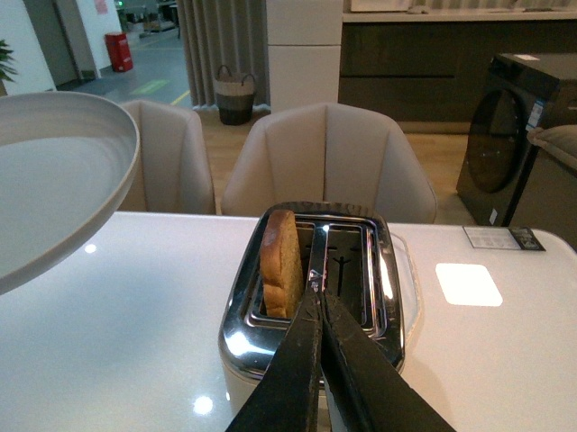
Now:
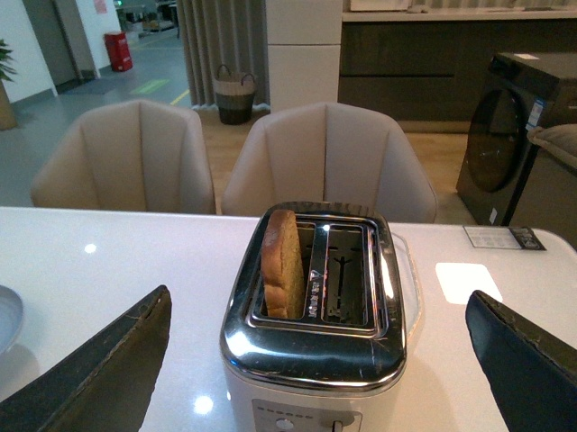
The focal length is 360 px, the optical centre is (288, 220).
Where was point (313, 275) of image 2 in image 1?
[312, 275]
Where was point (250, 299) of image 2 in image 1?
[249, 298]
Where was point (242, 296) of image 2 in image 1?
[241, 295]
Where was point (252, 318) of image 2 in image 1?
[251, 317]
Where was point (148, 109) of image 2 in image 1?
[148, 109]
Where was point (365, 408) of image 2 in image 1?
hidden
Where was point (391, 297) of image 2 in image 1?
[390, 297]
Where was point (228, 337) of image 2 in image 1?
[227, 337]
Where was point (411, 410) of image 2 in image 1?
hidden
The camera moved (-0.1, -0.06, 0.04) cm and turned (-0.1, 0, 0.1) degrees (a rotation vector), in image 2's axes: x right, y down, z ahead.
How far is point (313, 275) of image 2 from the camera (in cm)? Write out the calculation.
Same point in image 1: (312, 275)
Lens distortion: small
Corrected for the turn = (312, 275) rotated by (0.1, 0, -0.1) degrees = (312, 274)
Parallax in x = 312 - 313 = -1 px, too small to triangulate
Estimated depth: about 33.4 cm
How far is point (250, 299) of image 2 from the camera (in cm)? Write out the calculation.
Same point in image 1: (249, 298)
Lens distortion: small
Corrected for the turn = (249, 298) rotated by (0.1, 0, -0.1) degrees = (249, 297)
Parallax in y = 297 - 299 = -2 px, too small to triangulate
Estimated depth: about 31.2 cm
